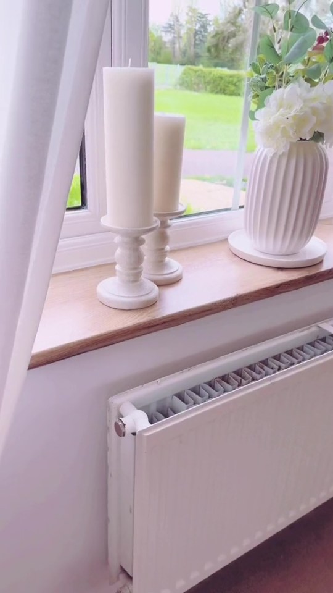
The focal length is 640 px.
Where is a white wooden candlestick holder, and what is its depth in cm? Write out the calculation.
Location: (127, 272)
Endpoints: (126, 309), (131, 228)
Size in pixels = √((131 − 126)² + (309 − 228)²) = 81 px
Physical size ≈ 11.2 cm
Depth = focal length × physical size ÷ size in pixels = 640 × 11.2 ÷ 81 = 88.5 cm
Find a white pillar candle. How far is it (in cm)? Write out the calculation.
Location: (129, 146)
Endpoints: (127, 68), (130, 227)
Size in pixels = √((130 − 127)² + (227 − 68)²) = 159 px
Physical size ≈ 20.1 cm
Depth = focal length × physical size ÷ size in pixels = 640 × 20.1 ÷ 159 = 80.9 cm
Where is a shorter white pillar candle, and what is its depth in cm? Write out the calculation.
Location: (167, 160)
Endpoints: (164, 210), (169, 114)
Size in pixels = √((169 − 164)² + (210 − 114)²) = 96 px
Physical size ≈ 13.6 cm
Depth = focal length × physical size ÷ size in pixels = 640 × 13.6 ÷ 96 = 90.7 cm
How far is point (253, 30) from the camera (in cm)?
110.0
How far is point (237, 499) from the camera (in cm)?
102.3
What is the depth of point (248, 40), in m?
1.102
